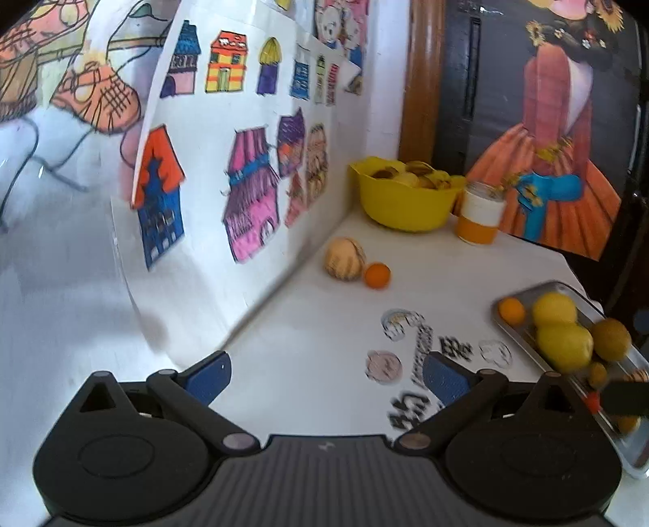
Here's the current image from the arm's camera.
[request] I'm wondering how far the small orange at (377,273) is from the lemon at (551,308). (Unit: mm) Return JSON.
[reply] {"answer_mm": 220}
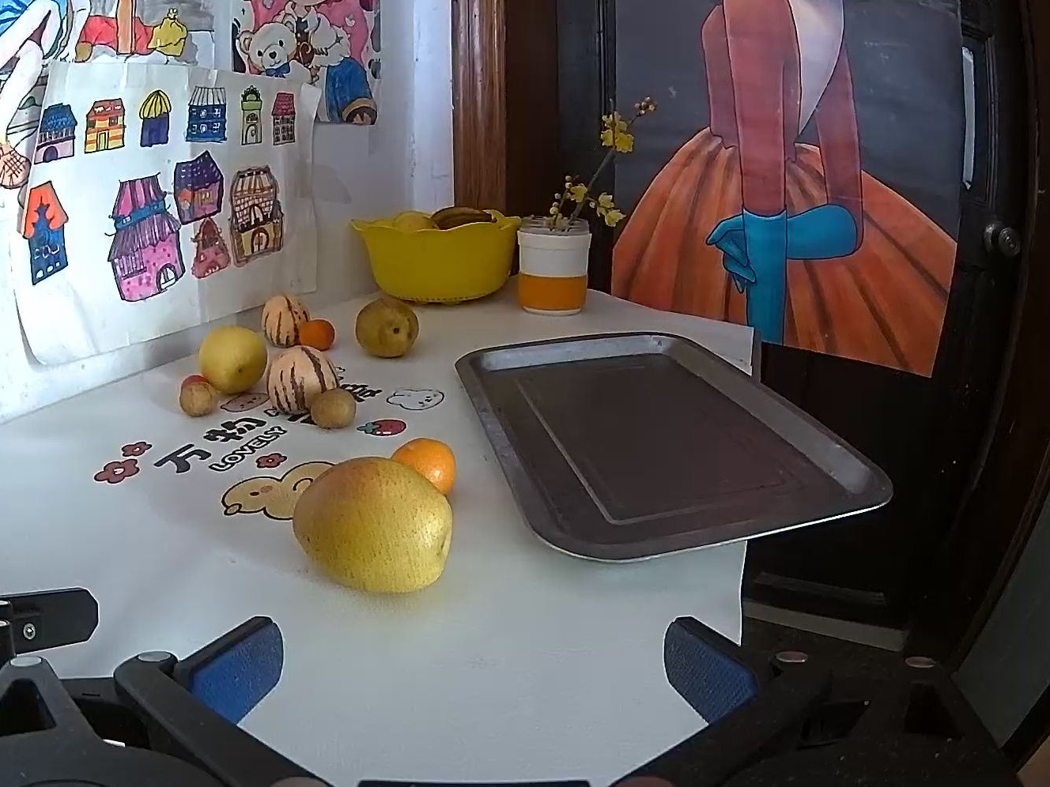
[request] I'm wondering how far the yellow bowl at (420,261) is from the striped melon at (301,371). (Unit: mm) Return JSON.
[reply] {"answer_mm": 301}
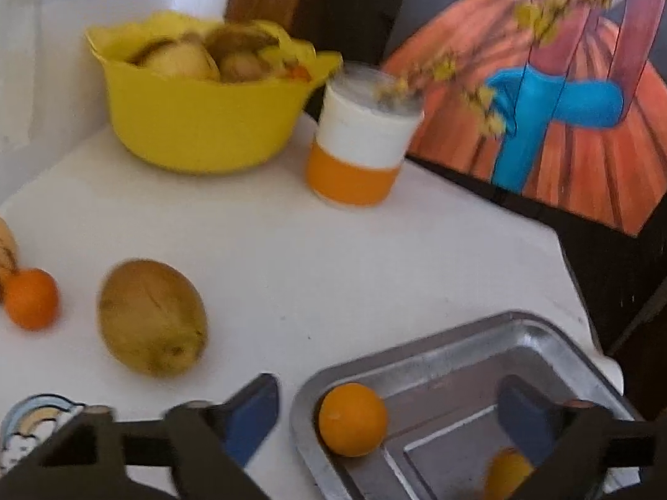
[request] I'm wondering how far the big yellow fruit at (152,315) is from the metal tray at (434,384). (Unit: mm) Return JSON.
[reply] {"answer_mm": 161}
